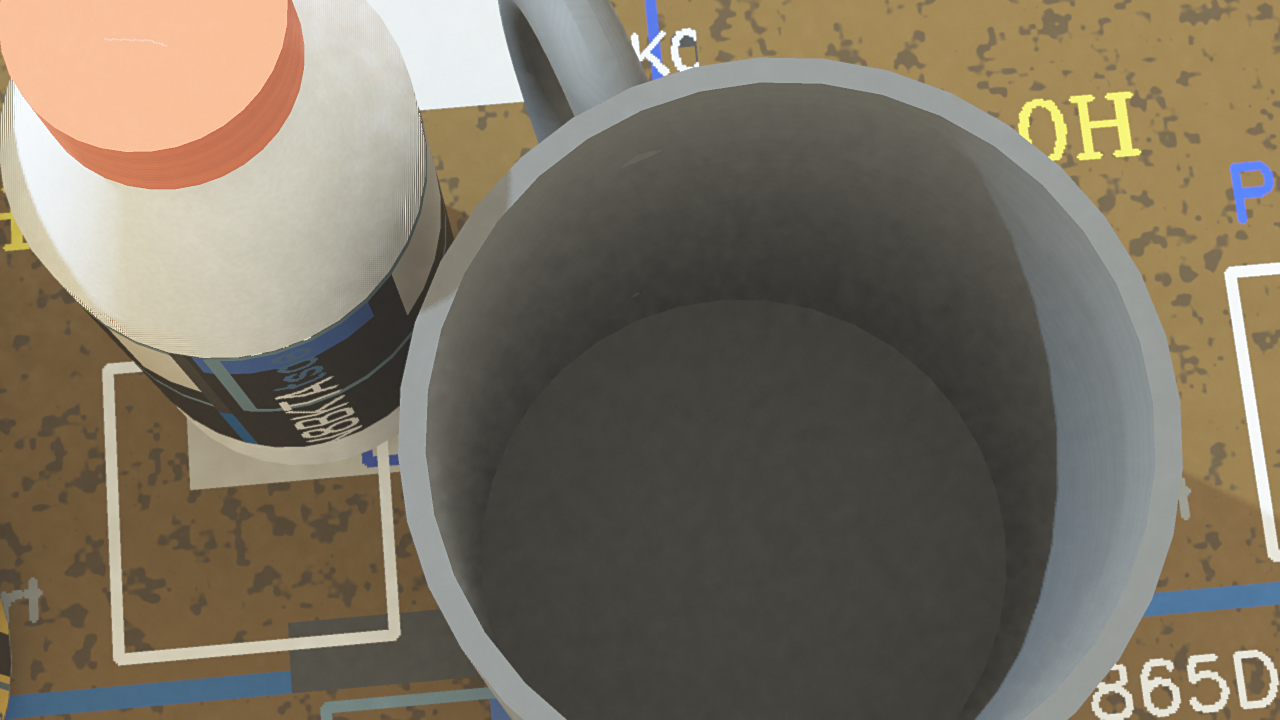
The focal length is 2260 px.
The camera sees the bottle at 232,204 at a depth of 25.0 cm.
Relative to the spot at 43,114, the mug at 782,402 is further back by 11.6 cm.
The vector from the bottle at 232,204 to the mug at 782,402 has a length of 12.1 cm.
Seen from the camera, the spot at 1241,369 lies at a depth of 35.4 cm.
